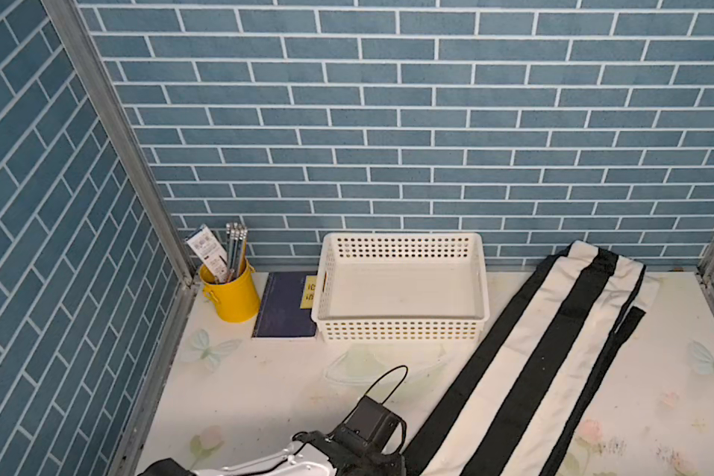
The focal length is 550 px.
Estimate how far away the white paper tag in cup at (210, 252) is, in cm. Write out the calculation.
Actual span ≈ 10.3 cm
Edge pixels: (194, 230), (227, 273)
Span in the image = √((227 − 194)² + (273 − 230)²) = 54 px
Depth = focal length × actual span / span in the image = 550 × 10.3 / 54 = 104.9 cm
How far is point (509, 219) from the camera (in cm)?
116.2
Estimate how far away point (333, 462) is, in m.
0.64
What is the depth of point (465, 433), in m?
0.96
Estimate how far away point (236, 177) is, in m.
1.09
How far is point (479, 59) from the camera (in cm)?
90.4
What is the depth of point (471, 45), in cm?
88.7
